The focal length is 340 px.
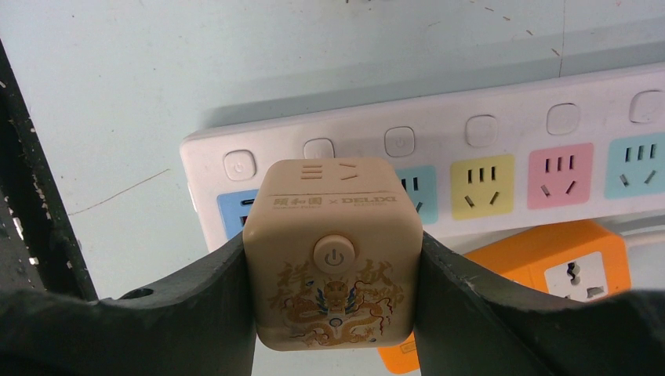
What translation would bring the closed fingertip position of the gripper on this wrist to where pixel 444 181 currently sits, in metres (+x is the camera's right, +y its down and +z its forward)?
(0.059, -0.021, 0.031)

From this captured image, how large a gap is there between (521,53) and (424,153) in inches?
3.29

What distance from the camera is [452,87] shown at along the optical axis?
19.4 cm

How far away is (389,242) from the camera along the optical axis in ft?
0.338

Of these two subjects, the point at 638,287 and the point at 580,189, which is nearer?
the point at 580,189

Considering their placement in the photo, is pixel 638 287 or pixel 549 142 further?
pixel 638 287

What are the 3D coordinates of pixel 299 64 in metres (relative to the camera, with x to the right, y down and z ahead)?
(-0.020, -0.070, 0.189)

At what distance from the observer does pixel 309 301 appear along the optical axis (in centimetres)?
10.8

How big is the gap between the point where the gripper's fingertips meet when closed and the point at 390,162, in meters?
0.051

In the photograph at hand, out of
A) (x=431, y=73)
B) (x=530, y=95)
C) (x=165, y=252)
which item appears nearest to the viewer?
(x=530, y=95)

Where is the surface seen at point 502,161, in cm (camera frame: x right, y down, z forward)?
(8.8, -1.5, 17.7)

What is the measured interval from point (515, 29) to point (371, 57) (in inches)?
3.18

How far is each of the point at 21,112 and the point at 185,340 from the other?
0.709ft

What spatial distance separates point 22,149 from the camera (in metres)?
0.204

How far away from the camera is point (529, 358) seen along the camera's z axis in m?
0.056

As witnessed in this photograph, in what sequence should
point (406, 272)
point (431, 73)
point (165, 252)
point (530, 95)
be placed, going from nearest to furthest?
point (406, 272) → point (530, 95) → point (431, 73) → point (165, 252)

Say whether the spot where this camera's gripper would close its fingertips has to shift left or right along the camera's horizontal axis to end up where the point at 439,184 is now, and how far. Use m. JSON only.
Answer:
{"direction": "right", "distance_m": 0.056}

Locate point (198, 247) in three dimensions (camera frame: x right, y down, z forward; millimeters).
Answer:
(-92, 39, 225)

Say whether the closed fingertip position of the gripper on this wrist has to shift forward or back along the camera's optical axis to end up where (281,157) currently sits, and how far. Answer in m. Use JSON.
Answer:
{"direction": "forward", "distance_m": 0.026}

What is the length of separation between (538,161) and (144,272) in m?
0.255

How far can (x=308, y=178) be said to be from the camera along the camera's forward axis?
0.412ft

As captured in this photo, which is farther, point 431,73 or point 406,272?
point 431,73

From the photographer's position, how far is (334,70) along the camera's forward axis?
190 millimetres

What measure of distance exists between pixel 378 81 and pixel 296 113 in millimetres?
50

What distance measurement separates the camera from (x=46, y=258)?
0.742ft

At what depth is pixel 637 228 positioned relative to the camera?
22.4 cm

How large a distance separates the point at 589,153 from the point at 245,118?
19.0 cm
